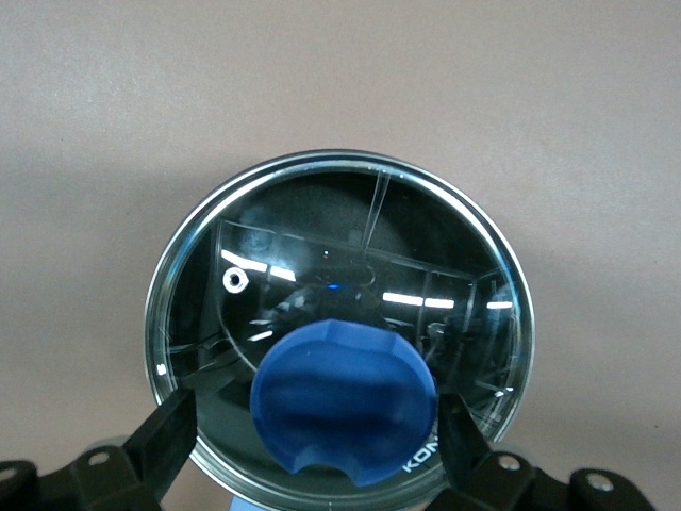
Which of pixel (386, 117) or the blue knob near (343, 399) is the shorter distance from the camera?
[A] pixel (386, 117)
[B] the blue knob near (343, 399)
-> B
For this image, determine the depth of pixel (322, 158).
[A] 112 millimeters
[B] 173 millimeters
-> B
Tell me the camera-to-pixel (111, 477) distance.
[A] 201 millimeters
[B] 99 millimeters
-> B
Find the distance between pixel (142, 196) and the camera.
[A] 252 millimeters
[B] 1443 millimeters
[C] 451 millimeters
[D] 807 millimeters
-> A
